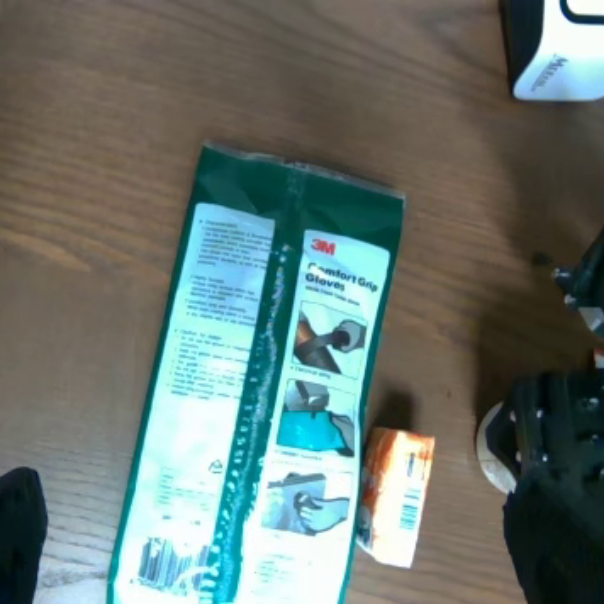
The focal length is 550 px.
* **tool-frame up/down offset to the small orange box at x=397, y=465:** 153 millimeters down.
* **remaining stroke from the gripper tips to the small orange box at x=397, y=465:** 177 millimeters.
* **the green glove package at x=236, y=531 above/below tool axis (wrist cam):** 179 millimeters down.
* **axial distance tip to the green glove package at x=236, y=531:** 152 millimeters.
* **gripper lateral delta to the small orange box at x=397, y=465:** 74 millimeters to the right.
